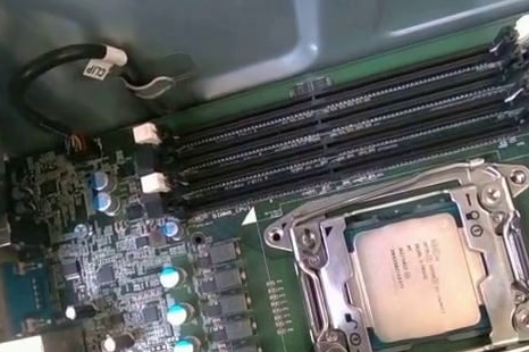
gripper aperture needed for the chip at (x=417, y=270)? It's about 4.5 cm across.
depth of the chip at (x=417, y=270) Depth: 16.3 cm.
